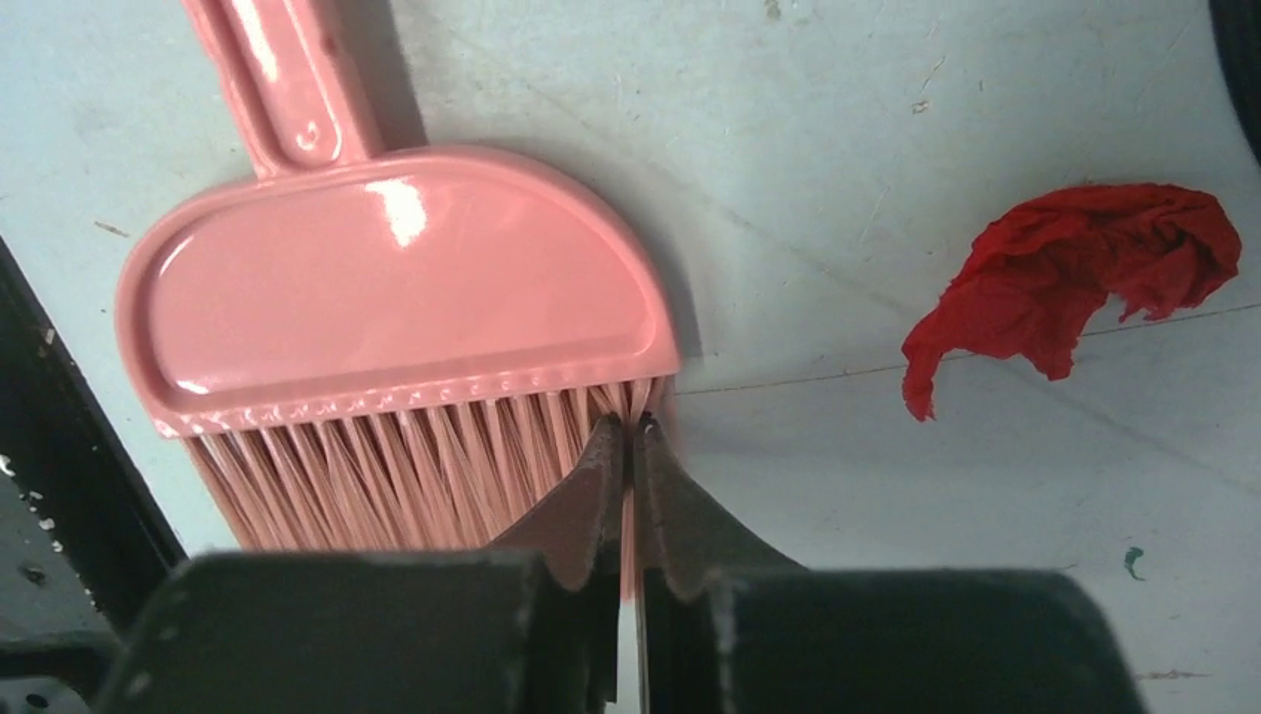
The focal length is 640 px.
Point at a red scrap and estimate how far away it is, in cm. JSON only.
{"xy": [1136, 241], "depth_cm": 11.2}
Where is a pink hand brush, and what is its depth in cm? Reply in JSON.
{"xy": [391, 326], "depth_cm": 13.8}
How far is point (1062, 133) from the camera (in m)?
0.120
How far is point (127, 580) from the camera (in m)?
0.184
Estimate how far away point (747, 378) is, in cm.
14.5
